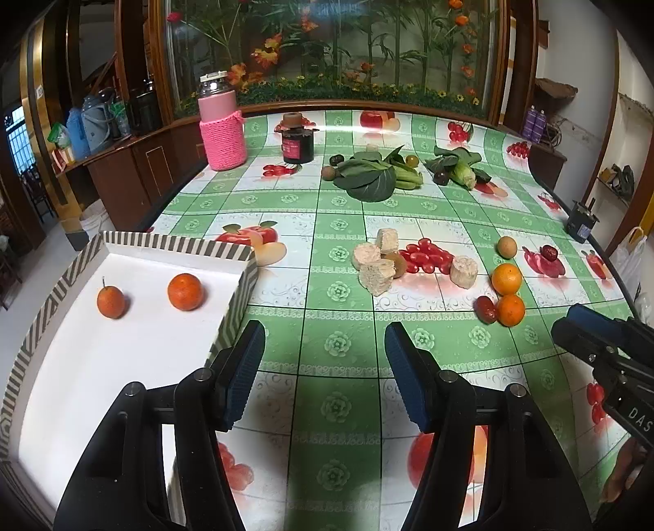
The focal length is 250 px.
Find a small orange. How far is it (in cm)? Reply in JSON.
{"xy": [509, 306], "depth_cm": 18.1}
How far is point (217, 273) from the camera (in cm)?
23.1
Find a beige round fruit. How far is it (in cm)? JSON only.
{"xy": [507, 248], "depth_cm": 24.1}
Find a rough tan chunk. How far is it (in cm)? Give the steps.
Location: (375, 275)
Endpoints: (373, 261), (383, 293)
Size in the image = sqrt((383 - 373)^2 + (293 - 261)^2) = 34 px
Physical size ≈ 2.9 cm
Distance from the camera = focal length * physical size / size in the image = 250 * 2.9 / 34 = 21.3 cm
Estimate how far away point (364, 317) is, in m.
0.21
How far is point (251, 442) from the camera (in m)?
0.13
